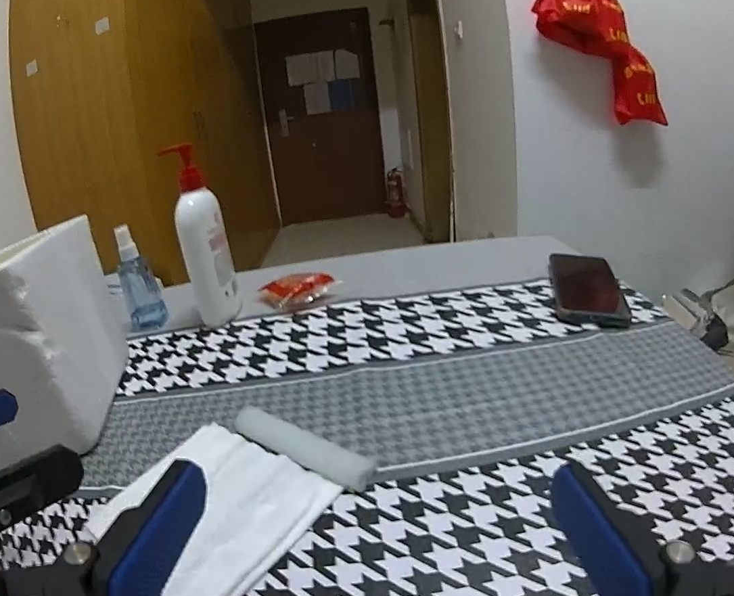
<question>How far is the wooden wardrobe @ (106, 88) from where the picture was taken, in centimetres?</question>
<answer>114</answer>
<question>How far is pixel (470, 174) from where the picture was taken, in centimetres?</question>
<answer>178</answer>
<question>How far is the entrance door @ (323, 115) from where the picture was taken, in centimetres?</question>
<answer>356</answer>
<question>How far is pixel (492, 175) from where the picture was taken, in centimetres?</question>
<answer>151</answer>
